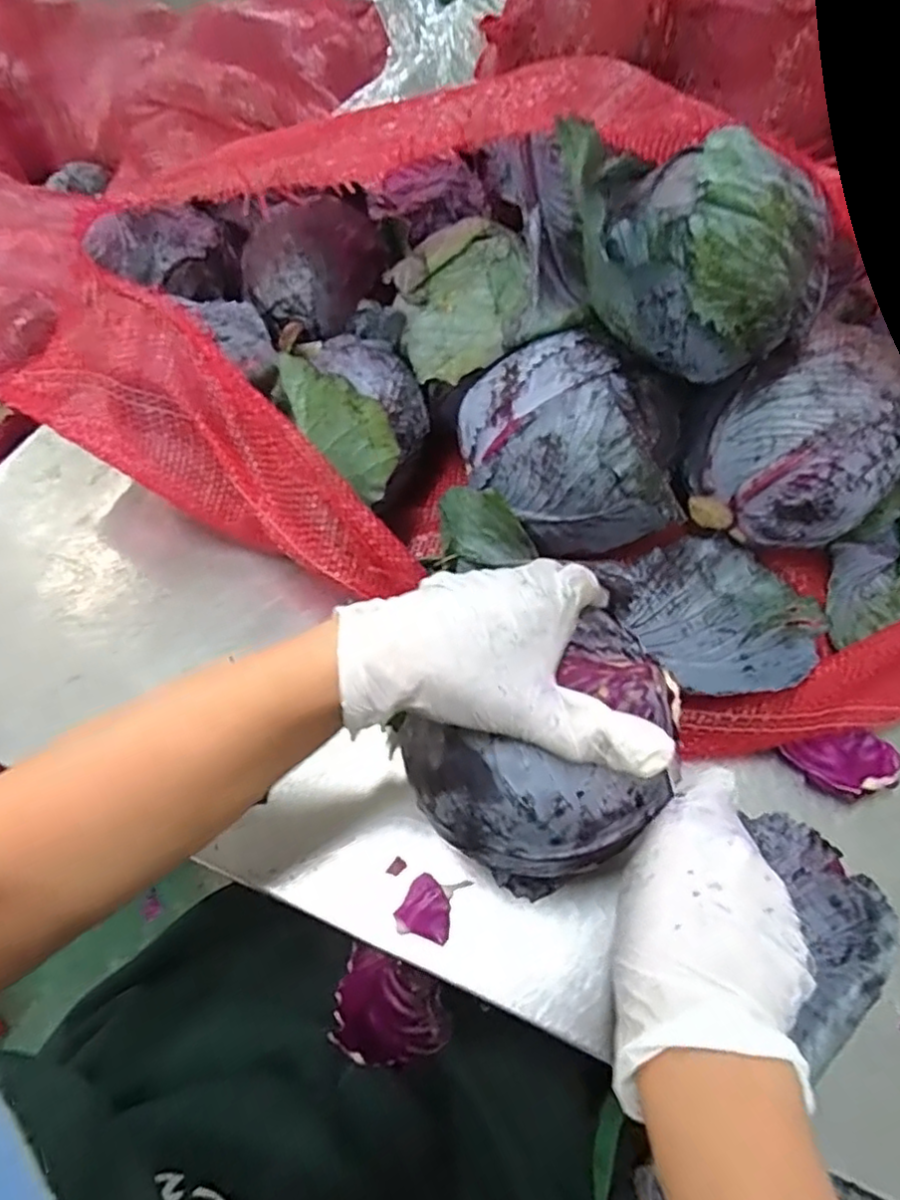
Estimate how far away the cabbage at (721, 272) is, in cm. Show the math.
Edges: (596, 315), (825, 202)
Real span ≈ 15.6 cm
Span in pixels = √((825 - 596)² + (315 - 202)²) = 255 px
Focal length ≈ 650 px
Depth = focal length · real span / span in pixels = 650 · 15.6 / 255 = 39.8 cm
